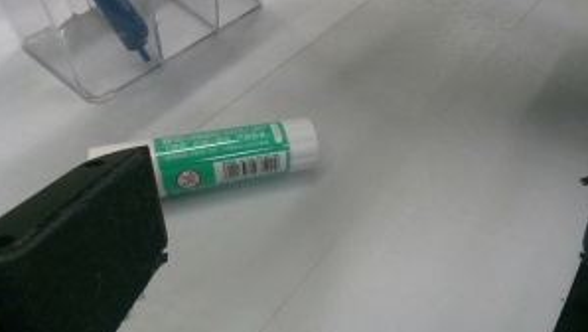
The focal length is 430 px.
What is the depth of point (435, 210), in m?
0.226
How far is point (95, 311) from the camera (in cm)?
6.8
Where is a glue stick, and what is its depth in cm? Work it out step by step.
Pixel: (204, 159)
Edges: (201, 133), (209, 186)
Apparent span = sqrt((209 - 201)^2 + (186 - 133)^2) = 54 px
Physical span: about 2.3 cm
Distance from the camera = focal length * physical span / apparent span = 430 * 2.3 / 54 = 18.3 cm
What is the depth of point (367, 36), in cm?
28.2
